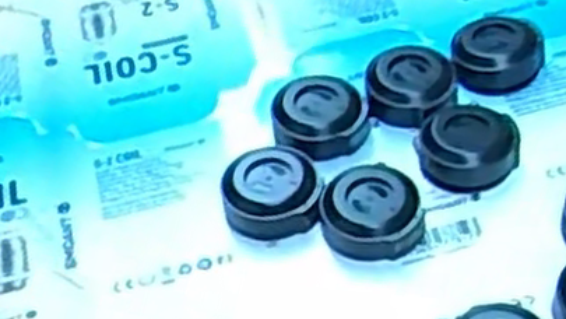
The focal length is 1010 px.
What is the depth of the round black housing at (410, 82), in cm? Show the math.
Edges: (364, 87), (457, 87)
Real size ≈ 3.1 cm
Size in the image = 457 - 364 = 93 px
Distance = focal length × real size / size in the image = 1010 × 3.1 / 93 = 33.7 cm
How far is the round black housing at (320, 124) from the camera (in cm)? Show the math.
Edges: (271, 118), (369, 118)
Real size ≈ 3.2 cm
Size in the image = 369 - 271 = 98 px
Distance = focal length × real size / size in the image = 1010 × 3.2 / 98 = 33.0 cm
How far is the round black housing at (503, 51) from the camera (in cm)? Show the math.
Edges: (450, 56), (545, 56)
Real size ≈ 3.2 cm
Size in the image = 545 - 450 = 95 px
Distance = focal length × real size / size in the image = 1010 × 3.2 / 95 = 34.0 cm
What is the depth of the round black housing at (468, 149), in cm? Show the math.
Edges: (415, 148), (520, 148)
Real size ≈ 3.3 cm
Size in the image = 520 - 415 = 105 px
Distance = focal length × real size / size in the image = 1010 × 3.3 / 105 = 31.7 cm
